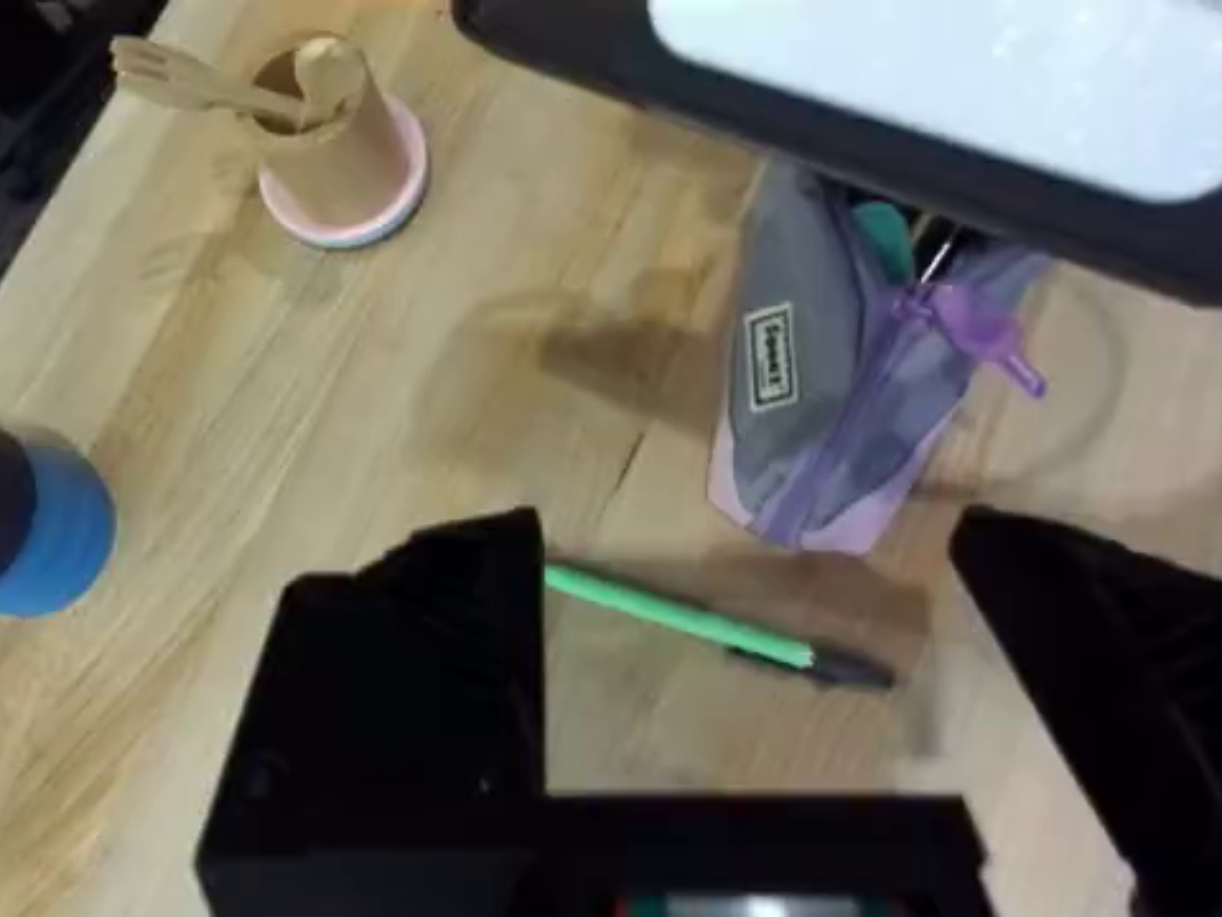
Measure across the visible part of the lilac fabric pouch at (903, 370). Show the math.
Real size ≈ 12.7 cm
Endpoints: (731, 347), (1042, 389)
Apparent size = √((1042 - 731)² + (389 - 347)²) = 314 px
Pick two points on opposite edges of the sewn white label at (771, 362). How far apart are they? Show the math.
Real size ≈ 4.0 cm
Endpoints: (768, 307), (774, 409)
Apparent size = √((774 - 768)² + (409 - 307)²) = 102 px
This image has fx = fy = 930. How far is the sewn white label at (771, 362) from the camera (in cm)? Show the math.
Depth = focal length × real size / apparent size = 930 × 4.0 / 102 = 36.5 cm
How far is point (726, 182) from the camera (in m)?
0.426
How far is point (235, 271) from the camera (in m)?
0.439
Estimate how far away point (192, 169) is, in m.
0.455
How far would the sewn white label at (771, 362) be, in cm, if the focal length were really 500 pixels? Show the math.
Depth = focal length × real size / apparent size = 500 × 4.0 / 102 = 19.6 cm
